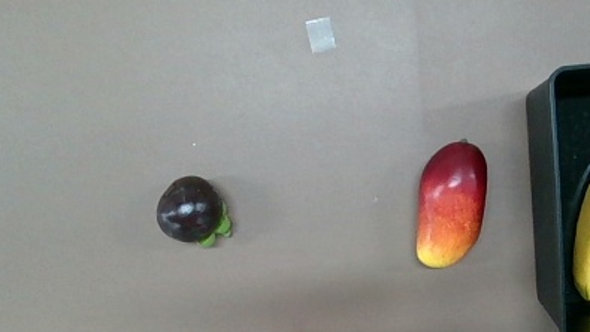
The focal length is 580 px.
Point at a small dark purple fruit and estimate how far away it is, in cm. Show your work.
Location: (190, 211)
Endpoints: (162, 228), (221, 199)
Apparent span = sqrt((221 - 162)^2 + (228 - 199)^2) = 66 px
Actual span ≈ 5.9 cm
Depth = focal length * actual span / apparent span = 580 * 5.9 / 66 = 51.8 cm
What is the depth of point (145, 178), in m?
0.57
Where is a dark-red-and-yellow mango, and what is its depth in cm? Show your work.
Location: (453, 189)
Endpoints: (449, 264), (454, 142)
Apparent span = sqrt((454 - 449)^2 + (264 - 142)^2) = 122 px
Actual span ≈ 11.5 cm
Depth = focal length * actual span / apparent span = 580 * 11.5 / 122 = 54.7 cm
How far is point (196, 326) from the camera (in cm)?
59.7
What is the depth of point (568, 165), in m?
0.58
